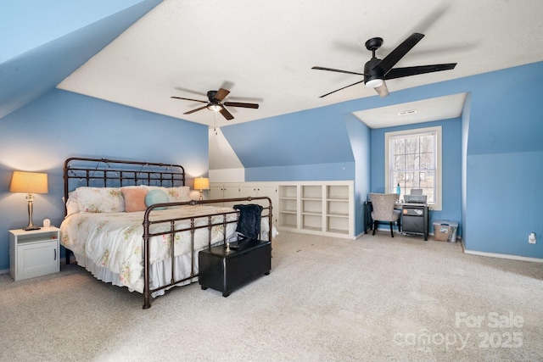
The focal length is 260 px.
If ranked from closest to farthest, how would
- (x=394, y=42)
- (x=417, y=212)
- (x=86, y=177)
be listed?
1. (x=394, y=42)
2. (x=86, y=177)
3. (x=417, y=212)

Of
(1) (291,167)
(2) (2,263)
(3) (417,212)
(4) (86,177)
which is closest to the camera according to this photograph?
(2) (2,263)

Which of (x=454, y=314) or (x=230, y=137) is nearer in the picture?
(x=454, y=314)

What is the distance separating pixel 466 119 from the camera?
160 inches

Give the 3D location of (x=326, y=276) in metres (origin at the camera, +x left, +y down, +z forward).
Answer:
(-0.67, 1.18, 3.15)

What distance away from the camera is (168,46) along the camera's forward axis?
8.50 ft

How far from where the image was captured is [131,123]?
14.9 ft

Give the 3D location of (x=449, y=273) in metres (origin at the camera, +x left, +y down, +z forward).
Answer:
(-2.24, 1.17, 3.24)

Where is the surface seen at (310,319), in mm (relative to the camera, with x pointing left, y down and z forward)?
(-334, 1172, 2176)

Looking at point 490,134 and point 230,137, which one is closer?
point 490,134

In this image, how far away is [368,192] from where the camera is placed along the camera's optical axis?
602 centimetres

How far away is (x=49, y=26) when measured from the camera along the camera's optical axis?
1.44 metres

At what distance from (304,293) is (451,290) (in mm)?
1586

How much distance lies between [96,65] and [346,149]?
4.17 meters

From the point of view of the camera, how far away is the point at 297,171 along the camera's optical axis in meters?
6.10

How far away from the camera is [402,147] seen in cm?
580

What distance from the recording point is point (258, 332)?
6.50ft

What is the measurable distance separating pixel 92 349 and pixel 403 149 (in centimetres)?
611

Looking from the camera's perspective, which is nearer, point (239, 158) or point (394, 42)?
point (394, 42)

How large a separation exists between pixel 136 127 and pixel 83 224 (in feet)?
6.93

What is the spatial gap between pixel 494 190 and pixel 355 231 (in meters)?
2.30

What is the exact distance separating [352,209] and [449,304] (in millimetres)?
2784

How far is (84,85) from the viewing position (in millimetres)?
3570
